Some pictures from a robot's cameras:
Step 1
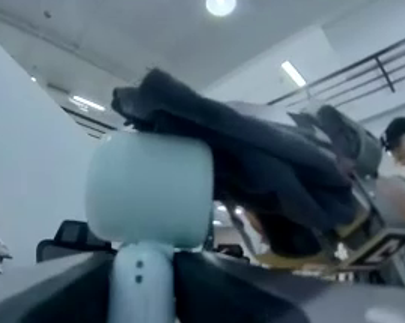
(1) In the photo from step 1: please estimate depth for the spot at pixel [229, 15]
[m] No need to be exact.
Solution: roughly 4.0 m
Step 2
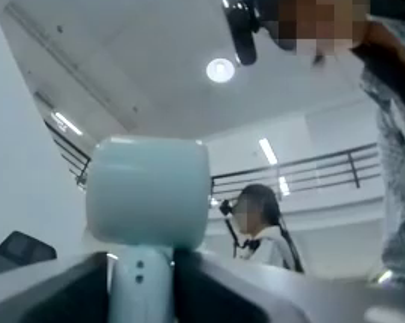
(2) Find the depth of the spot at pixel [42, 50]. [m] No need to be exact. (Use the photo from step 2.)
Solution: roughly 4.0 m
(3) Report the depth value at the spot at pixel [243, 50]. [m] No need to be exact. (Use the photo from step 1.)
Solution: roughly 4.8 m
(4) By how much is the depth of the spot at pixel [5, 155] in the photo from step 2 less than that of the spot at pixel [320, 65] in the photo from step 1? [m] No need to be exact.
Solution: 3.1 m
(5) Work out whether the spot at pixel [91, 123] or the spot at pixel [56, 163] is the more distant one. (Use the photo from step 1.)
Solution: the spot at pixel [91, 123]
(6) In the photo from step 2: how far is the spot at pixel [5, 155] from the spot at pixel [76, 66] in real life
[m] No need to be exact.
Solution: roughly 3.6 m
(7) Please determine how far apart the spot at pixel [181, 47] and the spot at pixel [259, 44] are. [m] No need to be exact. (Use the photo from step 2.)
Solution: roughly 1.5 m
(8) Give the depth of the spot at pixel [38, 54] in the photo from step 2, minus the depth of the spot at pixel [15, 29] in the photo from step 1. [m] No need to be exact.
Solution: 0.7 m
